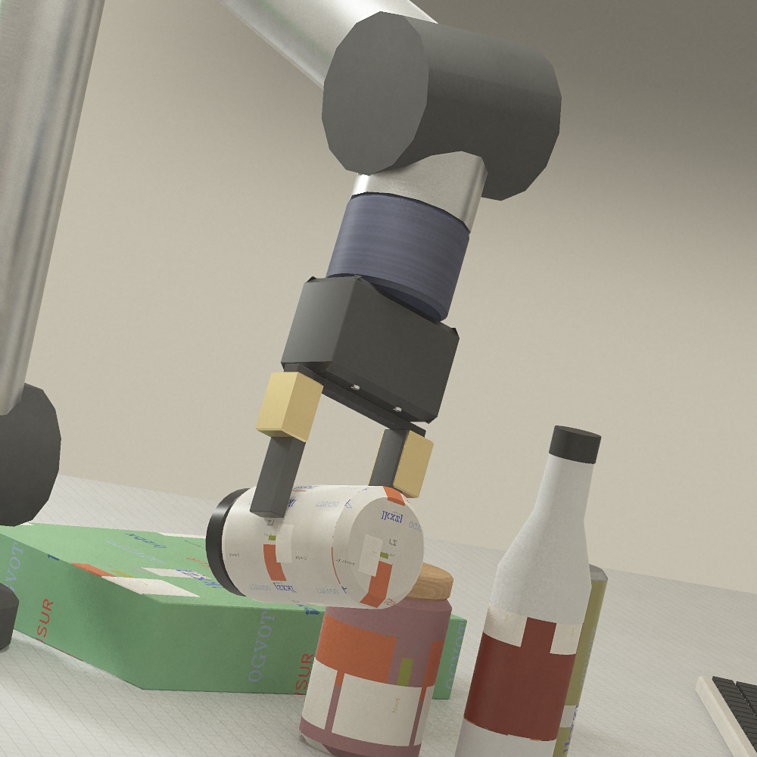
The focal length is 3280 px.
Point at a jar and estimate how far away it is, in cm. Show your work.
Location: (378, 673)
Edges: (317, 645), (436, 672)
Apparent size = √((436 − 317)² + (672 − 645)²) = 122 px
Real size ≈ 7.7 cm
Distance = focal length × real size / apparent size = 3280 × 7.7 / 122 = 207.0 cm
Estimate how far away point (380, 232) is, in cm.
185.7
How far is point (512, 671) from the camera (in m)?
2.027
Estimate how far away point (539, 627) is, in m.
2.023
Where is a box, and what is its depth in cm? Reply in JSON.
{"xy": [164, 613], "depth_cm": 211.8}
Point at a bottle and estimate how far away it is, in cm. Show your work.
Location: (535, 615)
Edges: (492, 587), (586, 609)
Apparent size = √((586 − 492)² + (609 − 587)²) = 97 px
Real size ≈ 6.0 cm
Distance = focal length × real size / apparent size = 3280 × 6.0 / 97 = 202.9 cm
